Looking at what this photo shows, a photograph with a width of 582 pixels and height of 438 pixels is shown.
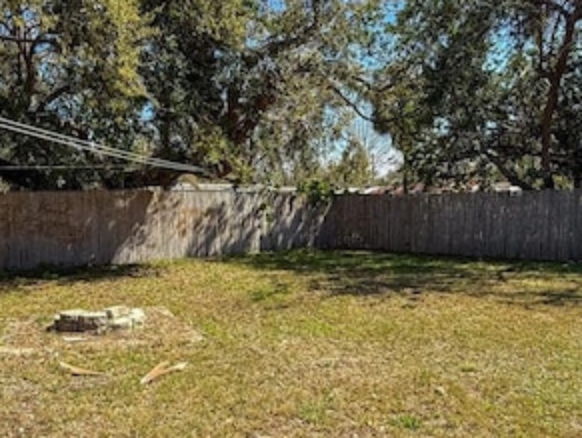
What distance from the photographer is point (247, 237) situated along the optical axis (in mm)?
11916

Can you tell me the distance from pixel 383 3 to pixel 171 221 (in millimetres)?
5338

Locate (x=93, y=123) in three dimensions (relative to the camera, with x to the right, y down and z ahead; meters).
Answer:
(-3.04, -1.47, 8.67)

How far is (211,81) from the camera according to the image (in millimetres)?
8917

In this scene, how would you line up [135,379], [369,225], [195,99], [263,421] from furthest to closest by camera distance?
[369,225], [195,99], [135,379], [263,421]

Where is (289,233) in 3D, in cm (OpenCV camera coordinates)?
(-7, 31, 1271)

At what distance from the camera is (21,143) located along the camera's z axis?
871cm

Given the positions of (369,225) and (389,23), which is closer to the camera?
(389,23)

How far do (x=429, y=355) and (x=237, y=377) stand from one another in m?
1.52

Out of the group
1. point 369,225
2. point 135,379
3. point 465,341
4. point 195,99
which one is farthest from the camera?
point 369,225

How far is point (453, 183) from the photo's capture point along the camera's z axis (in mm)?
12377

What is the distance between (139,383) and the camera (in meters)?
3.86

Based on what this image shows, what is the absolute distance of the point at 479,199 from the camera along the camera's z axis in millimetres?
10902

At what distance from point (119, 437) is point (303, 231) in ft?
32.9

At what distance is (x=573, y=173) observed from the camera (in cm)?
1192

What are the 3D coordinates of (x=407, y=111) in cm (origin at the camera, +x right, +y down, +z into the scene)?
(214, -201, 1084)

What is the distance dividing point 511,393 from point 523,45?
8.27 m

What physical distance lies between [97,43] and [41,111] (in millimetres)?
2526

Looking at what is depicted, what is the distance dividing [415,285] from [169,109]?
438cm

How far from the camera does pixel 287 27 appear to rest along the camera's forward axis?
28.5 ft

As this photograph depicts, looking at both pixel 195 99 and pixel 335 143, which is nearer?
pixel 195 99

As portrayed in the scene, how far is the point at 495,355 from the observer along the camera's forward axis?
14.7 feet

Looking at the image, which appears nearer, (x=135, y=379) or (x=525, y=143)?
(x=135, y=379)
